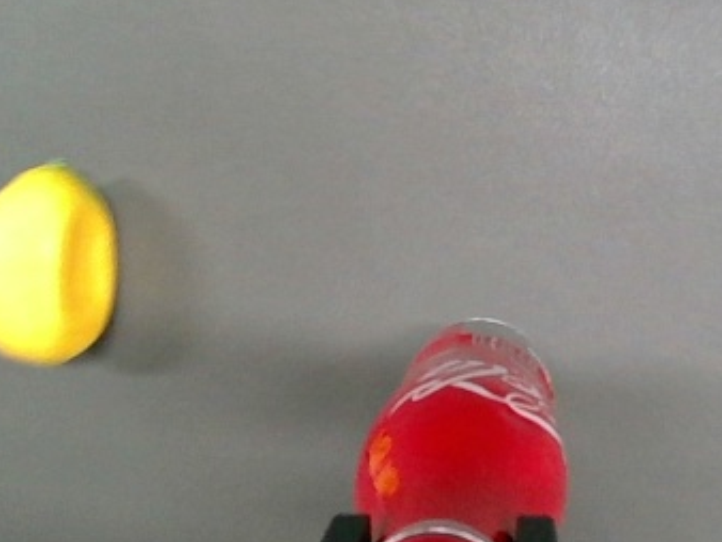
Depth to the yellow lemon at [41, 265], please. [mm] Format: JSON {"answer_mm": 354}
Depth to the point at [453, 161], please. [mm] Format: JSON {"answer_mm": 355}
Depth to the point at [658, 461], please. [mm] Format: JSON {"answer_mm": 348}
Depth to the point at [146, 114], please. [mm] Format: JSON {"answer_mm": 384}
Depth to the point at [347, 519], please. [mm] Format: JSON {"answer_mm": 146}
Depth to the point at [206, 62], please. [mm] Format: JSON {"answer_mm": 375}
